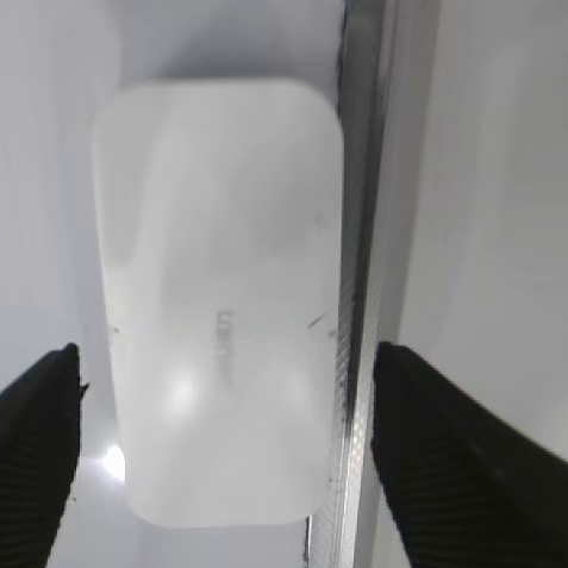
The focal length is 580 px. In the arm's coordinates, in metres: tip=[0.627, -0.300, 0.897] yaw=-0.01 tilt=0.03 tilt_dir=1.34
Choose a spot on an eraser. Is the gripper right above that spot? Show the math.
Eraser: pixel (218, 298)
Where the gripper would land: (222, 317)
Error right in the picture ≈ -0.001 m
Error up in the picture ≈ 0.006 m
Picture right, in the arm's axes = (cos(yaw), sin(yaw)) = (cos(-0.01), sin(-0.01)) = (1.000, -0.010)
Picture up, in the arm's axes = (-sin(yaw), cos(yaw)) = (0.010, 1.000)
Move = error right × picture right + error up × picture up = -0.001 × (1.000, -0.010) + 0.006 × (0.010, 1.000) = (-0.001, 0.006) m
Target = tip + move = (0.627, -0.300) + (-0.001, 0.006) = (0.626, -0.294) m
Length of the move = √((-0.001)² + 0.006²) = 0.006 m
Lined up (within 0.02 m)? 0.006 < 0.02, so yes
